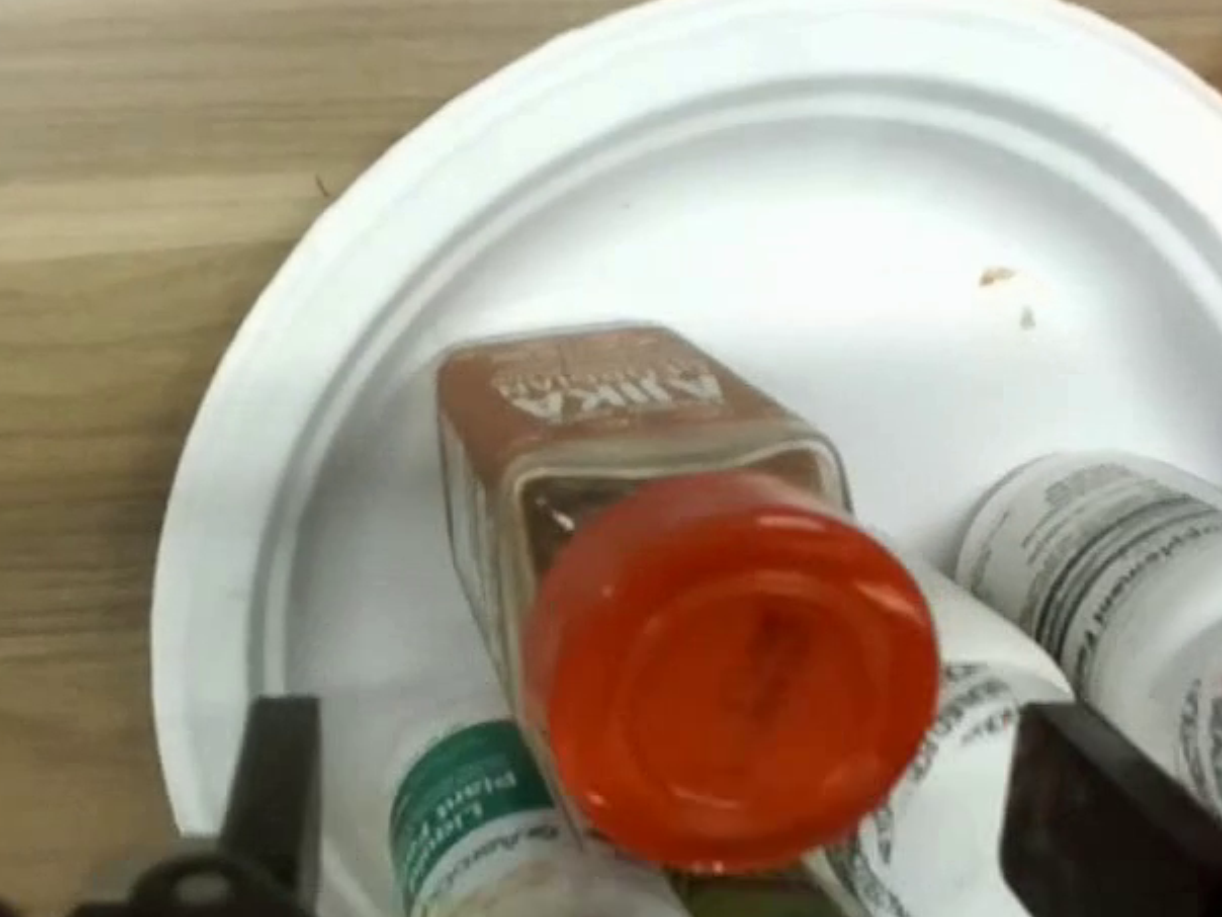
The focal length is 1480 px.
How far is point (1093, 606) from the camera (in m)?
0.226
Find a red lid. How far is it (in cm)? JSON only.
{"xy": [725, 630], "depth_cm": 15.5}
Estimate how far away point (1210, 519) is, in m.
0.224
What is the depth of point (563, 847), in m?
0.214
